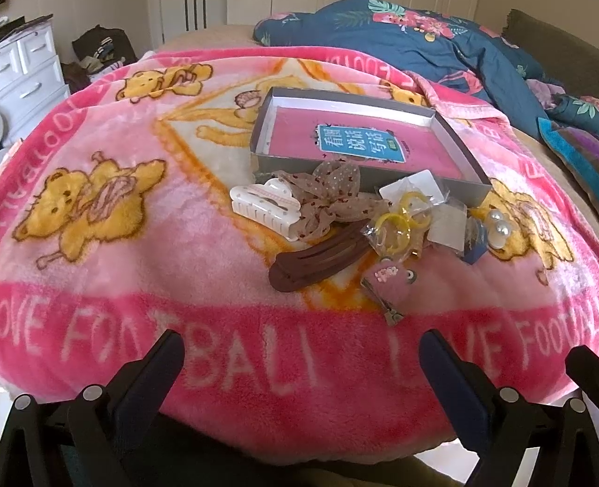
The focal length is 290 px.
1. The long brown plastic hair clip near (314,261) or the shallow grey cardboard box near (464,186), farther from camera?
Farther: the shallow grey cardboard box
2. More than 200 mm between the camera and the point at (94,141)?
yes
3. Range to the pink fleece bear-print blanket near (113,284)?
Roughly 208 mm.
